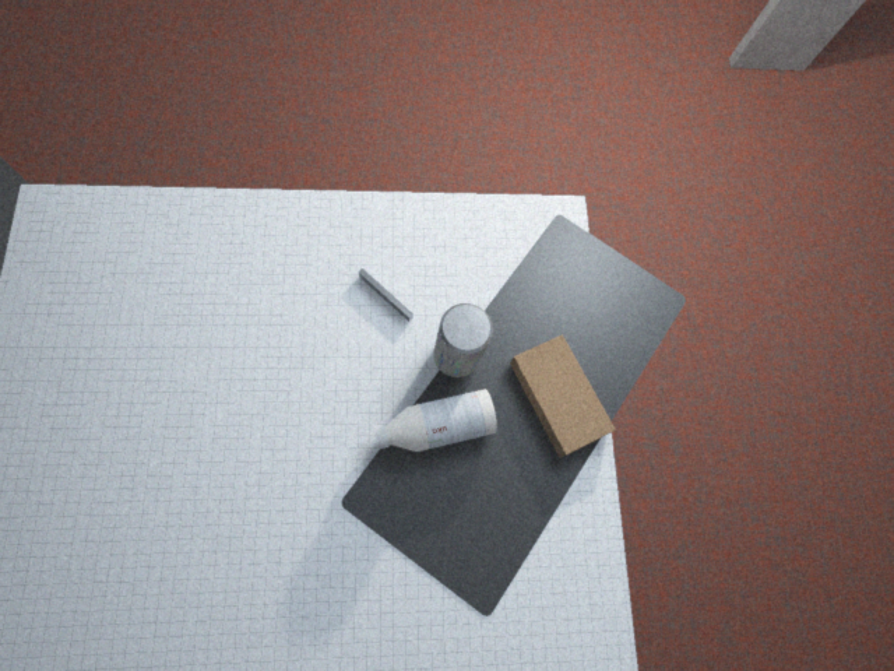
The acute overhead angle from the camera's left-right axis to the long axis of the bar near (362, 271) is 42°.
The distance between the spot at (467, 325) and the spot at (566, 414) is 19 cm.
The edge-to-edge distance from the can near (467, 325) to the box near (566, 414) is 4 cm.
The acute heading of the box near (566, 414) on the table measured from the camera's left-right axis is 64°.
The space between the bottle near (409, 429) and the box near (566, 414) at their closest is 6 cm.
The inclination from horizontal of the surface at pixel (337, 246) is 0°.
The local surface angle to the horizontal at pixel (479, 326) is 0°.
